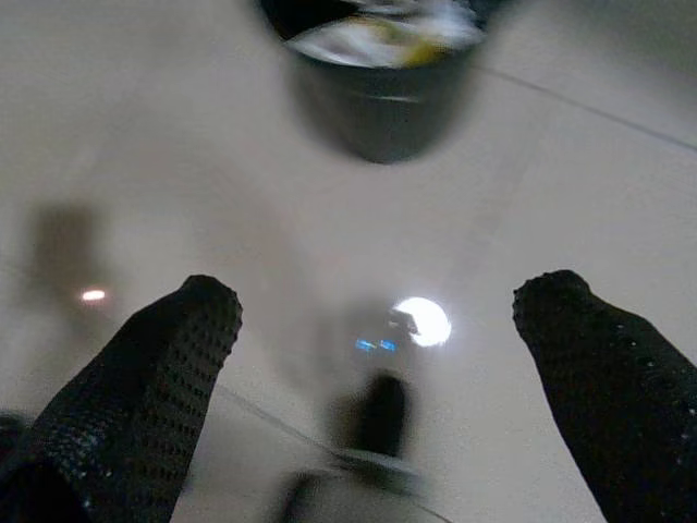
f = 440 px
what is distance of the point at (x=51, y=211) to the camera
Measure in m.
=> 0.808
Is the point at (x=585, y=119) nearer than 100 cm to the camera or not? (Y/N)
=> Y
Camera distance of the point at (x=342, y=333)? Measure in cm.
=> 61.2
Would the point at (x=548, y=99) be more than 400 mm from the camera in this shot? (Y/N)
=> Y
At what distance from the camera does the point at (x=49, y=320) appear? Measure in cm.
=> 76.6
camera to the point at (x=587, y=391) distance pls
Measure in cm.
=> 7.6
